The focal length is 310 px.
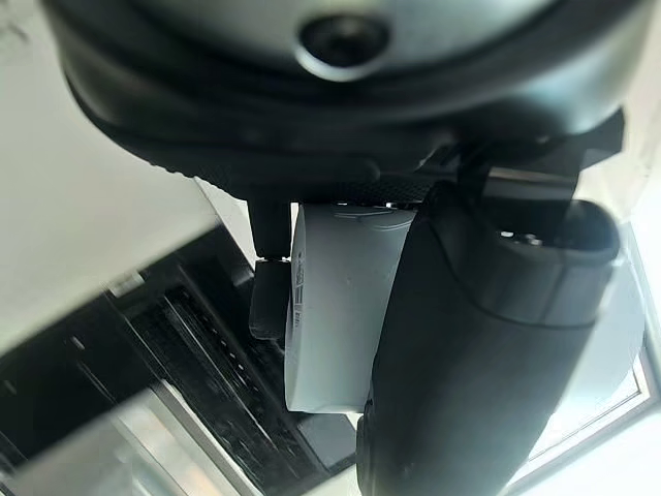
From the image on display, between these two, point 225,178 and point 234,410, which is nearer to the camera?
point 225,178

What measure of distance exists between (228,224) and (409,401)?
0.508m

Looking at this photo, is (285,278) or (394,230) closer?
(394,230)

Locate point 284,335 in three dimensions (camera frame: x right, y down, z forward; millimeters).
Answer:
(-27, 33, 138)

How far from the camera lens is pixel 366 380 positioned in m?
0.088

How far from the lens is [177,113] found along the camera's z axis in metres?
0.049

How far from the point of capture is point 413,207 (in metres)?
0.098

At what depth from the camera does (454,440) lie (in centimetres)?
6.5

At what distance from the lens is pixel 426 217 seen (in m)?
0.063

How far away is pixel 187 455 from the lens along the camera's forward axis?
0.382m

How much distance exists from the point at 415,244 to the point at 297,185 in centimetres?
4.0

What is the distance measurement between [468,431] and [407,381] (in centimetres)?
1.5

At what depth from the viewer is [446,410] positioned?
6.4 cm

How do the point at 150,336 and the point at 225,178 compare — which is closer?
the point at 225,178

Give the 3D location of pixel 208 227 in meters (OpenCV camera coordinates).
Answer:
(-0.243, -0.059, 0.551)

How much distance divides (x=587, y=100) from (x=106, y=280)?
684 mm

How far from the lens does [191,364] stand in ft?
1.977
